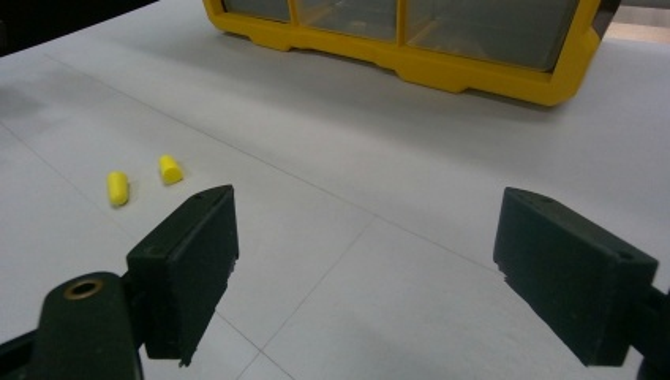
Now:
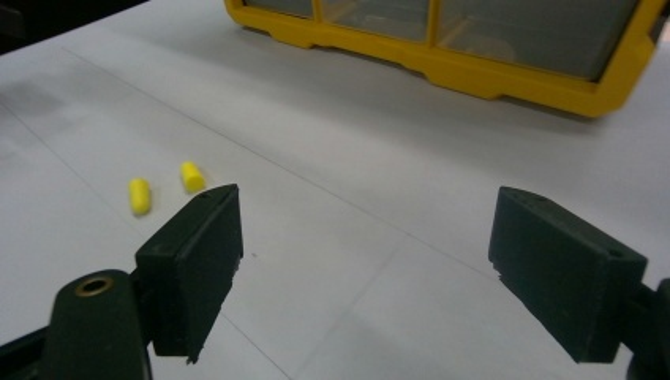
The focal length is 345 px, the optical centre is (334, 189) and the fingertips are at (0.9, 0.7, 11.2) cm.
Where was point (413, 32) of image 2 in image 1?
[384, 32]
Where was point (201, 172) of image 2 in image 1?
[179, 165]
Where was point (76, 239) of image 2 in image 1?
[55, 232]
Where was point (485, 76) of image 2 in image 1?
[452, 71]
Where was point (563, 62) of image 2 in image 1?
[521, 55]
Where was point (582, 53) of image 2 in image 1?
[537, 47]
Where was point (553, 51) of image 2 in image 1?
[512, 45]
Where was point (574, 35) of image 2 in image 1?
[529, 30]
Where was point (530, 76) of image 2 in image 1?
[492, 69]
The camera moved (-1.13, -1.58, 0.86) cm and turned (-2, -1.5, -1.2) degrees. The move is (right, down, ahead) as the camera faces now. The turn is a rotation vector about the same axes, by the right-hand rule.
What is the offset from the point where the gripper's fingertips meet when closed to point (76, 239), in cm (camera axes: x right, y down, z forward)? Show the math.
Same point in image 1: (55, 232)
Lens distortion: small
With the camera's turn undone = (55, 232) rotated by (2, 1.5, 1.2) degrees = (70, 213)
Shift in y = 213 − 239 = -26 px
Pixels from centre = 213 − 189 = 24 px
Depth = (focal length × move down − pixels from centre × move ahead) ÷ shift = (345 × (-1.58) − 24 × 0.86) ÷ (-26) = (-545.1 − 20.64) ÷ (-26) = -565.74 ÷ (-26) = 21.8 cm
Right of the camera ≈ -16.5 cm
Down from the camera ≈ 3.2 cm
Offset = (right, down, depth) − fingertips = (-16.5, 3.2, 21.8) − (0.9, 0.7, 11.2) = (-17.4, 2.5, 10.6) cm
Would closing now pinch that exact spot? no
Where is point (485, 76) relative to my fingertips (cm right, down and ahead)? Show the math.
Same point in image 1: (452, 71)
Lens distortion: small
With the camera's turn undone = (452, 71) rotated by (2, 1.5, 1.2) degrees = (466, 59)
Shift in x = 466 − 485 = -19 px
Pixels from centre = 466 − 334 = 132 px
Depth = (focal length × move right − pixels from centre × move ahead) ÷ shift = (345 × (-1.13) − 132 × 0.86) ÷ (-19) = (-389.85 − 113.52) ÷ (-19) = -503.37 ÷ (-19) = 26.5 cm
Right of the camera = (x − centre x) × depth ÷ focal length = (485 − 334) × 26.5 ÷ 345 = 11.6 cm
Down from the camera = (y − centre y) × depth ÷ focal length = (76 − 189) × 26.5 ÷ 345 = -8.7 cm
Offset = (right, down, depth) − fingertips = (11.6, -8.7, 26.5) − (0.9, 0.7, 11.2) = (10.7, -9.4, 15.3) cm
Would closing now pinch that exact spot? no
